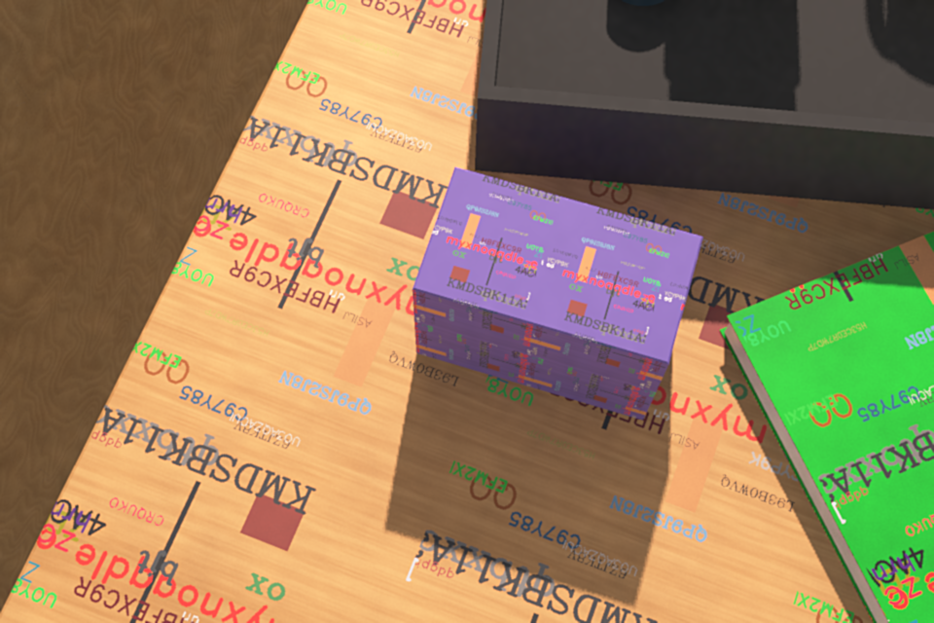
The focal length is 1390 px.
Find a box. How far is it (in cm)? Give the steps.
Position in the image: (552, 292)
Opposite edges: (423, 257), (677, 329)
Span in the image = √((677 - 423)² + (329 - 257)²) = 264 px
True span ≈ 11.5 cm
Depth = focal length · true span / span in the image = 1390 · 11.5 / 264 = 60.5 cm
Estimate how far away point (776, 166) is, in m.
0.69
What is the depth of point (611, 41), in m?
0.75
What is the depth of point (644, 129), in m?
0.67
